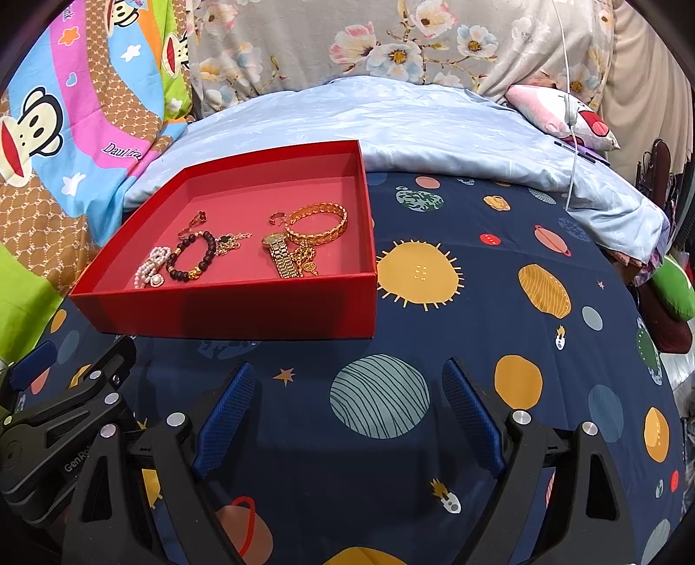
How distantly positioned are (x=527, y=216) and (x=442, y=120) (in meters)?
0.374

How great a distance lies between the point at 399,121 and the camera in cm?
44.2

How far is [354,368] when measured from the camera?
0.463 feet

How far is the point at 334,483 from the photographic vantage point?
0.329ft

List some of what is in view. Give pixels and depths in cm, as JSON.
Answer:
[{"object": "planet-print bedsheet", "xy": [499, 243], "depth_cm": 21.5}]

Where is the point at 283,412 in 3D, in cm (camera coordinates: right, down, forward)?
(-3.3, 6.1, 12.6)

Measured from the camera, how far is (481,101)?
0.758 meters

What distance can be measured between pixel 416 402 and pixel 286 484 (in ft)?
0.250

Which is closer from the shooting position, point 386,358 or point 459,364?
point 459,364

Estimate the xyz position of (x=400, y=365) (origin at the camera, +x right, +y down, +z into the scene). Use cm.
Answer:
(2.8, 4.0, 14.1)

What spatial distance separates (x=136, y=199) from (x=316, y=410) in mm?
431

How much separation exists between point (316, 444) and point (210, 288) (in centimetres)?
9.2

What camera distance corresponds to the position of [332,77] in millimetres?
806

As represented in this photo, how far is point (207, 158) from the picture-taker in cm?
34.4

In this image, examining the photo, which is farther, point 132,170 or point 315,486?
point 132,170

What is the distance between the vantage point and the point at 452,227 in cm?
23.2

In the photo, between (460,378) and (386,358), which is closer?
(460,378)

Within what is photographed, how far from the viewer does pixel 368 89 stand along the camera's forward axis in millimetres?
758
